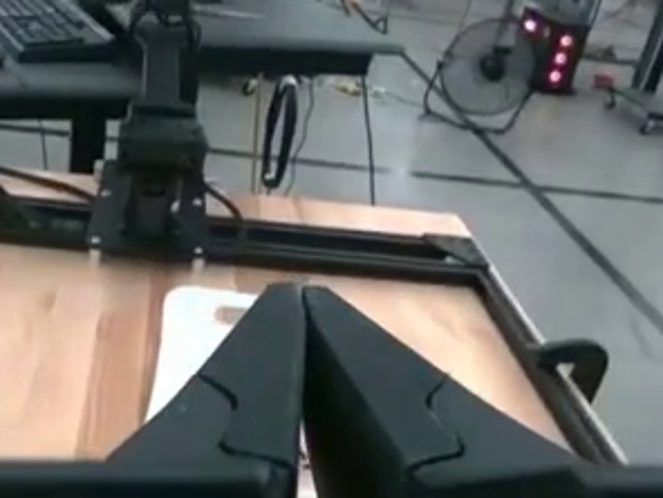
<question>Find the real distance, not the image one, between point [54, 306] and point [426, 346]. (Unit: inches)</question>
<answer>My estimate is 14.0 inches.</answer>
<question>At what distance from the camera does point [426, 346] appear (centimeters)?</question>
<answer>It's 73.6 centimeters away.</answer>
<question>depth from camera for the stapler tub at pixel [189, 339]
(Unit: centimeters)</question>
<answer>It's about 57.8 centimeters away.</answer>
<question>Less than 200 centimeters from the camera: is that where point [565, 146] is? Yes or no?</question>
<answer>no</answer>
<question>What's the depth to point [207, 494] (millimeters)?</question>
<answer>About 36 millimeters from the camera.</answer>
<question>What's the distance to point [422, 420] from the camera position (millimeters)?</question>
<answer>Maybe 68 millimeters.</answer>
